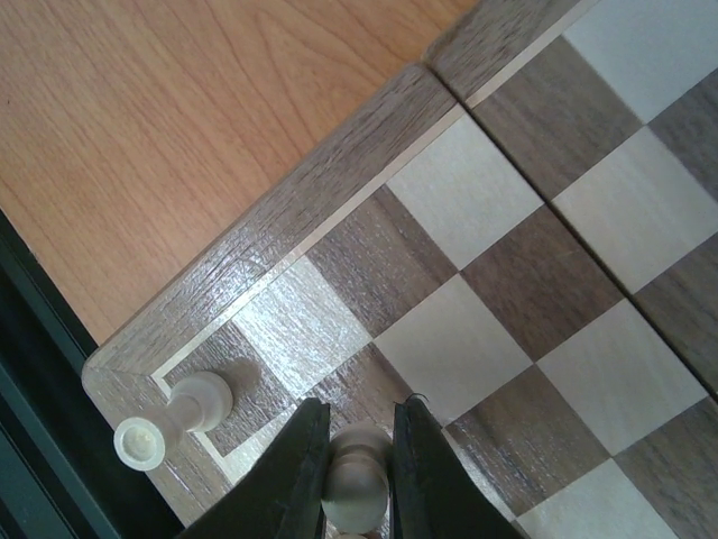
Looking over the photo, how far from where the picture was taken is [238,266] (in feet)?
0.420

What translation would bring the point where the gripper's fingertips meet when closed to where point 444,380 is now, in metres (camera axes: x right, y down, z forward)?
(0.022, -0.004, 0.023)

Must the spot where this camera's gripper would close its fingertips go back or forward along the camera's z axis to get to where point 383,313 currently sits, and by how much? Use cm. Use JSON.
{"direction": "forward", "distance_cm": 2.5}

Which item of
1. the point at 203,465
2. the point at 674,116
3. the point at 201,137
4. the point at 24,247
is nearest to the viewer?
the point at 674,116

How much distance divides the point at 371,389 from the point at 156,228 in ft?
0.325

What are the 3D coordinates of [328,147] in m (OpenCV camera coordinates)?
(-0.009, -0.033, 0.121)

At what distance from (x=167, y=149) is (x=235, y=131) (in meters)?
0.027

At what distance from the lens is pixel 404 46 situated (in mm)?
141

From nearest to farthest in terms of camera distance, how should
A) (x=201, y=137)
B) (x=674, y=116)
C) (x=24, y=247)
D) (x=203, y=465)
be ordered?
(x=674, y=116), (x=203, y=465), (x=201, y=137), (x=24, y=247)

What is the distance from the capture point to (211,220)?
156 millimetres

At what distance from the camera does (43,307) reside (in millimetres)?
197

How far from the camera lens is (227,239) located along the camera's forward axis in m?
0.128

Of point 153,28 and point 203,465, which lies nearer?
point 203,465

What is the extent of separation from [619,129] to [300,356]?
0.336ft

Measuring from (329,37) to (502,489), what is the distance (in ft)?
0.482

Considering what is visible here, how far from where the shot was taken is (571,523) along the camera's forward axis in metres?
0.114

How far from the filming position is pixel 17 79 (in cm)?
16.8

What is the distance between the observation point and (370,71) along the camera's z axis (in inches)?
5.64

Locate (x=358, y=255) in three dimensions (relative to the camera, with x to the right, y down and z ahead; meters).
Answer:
(0.000, -0.004, 0.121)

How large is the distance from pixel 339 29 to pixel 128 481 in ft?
0.638

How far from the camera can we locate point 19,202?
0.170 metres

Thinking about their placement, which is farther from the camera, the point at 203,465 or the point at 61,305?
the point at 61,305

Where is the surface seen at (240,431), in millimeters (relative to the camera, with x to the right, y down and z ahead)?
(-36, 49, 131)

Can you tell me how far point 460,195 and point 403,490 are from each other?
7.3cm

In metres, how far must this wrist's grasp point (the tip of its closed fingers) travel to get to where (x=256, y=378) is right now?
0.046

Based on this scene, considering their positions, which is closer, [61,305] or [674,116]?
[674,116]

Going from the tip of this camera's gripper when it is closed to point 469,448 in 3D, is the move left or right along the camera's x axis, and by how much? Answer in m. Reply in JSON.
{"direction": "right", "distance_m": 0.029}
